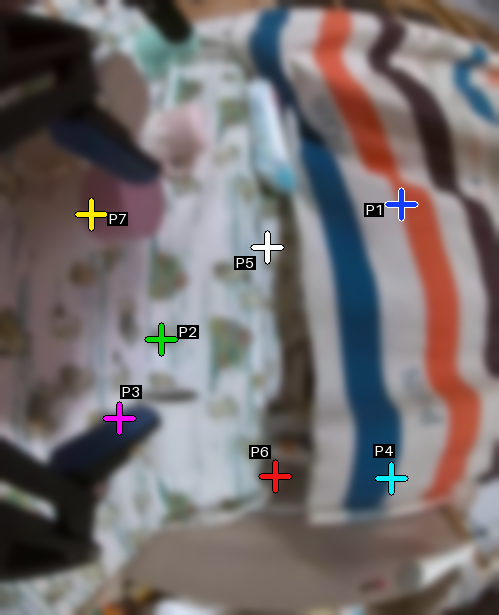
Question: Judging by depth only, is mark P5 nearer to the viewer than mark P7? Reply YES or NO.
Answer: NO

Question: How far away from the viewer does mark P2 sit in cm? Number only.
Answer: 37.3

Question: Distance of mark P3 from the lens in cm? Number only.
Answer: 9.2

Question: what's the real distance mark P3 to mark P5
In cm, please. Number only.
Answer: 39.1

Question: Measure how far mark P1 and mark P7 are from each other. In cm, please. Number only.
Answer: 42.4

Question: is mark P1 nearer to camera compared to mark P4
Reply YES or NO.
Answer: NO

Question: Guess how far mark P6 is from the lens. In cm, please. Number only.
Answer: 40.5

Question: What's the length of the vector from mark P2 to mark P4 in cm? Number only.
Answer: 38.5

